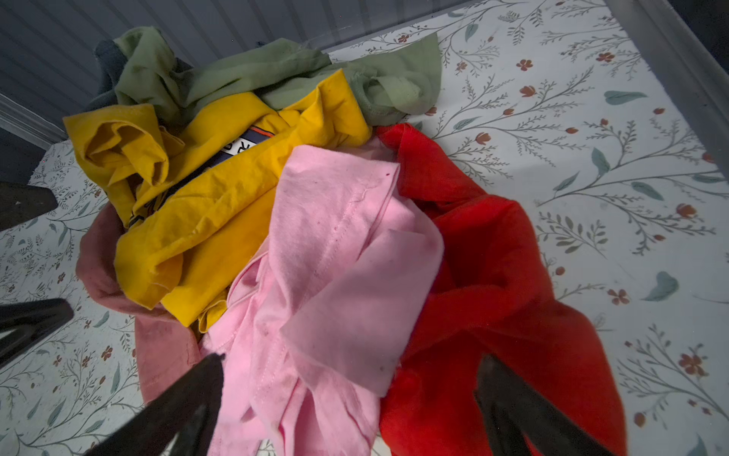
Operator check: the soft mustard cloth @ (183, 254) left or right of TCP? Answer: Left
Is the pink garment @ (327, 295) right of the gripper or left of it? Answer: Left
From the fingertips, how far forward (along the gripper axis) is the pink garment @ (327, 295)? Answer: ~4cm
Along the viewing direction, how far away is the soft mustard cloth @ (183, 254)? Answer: ~18cm
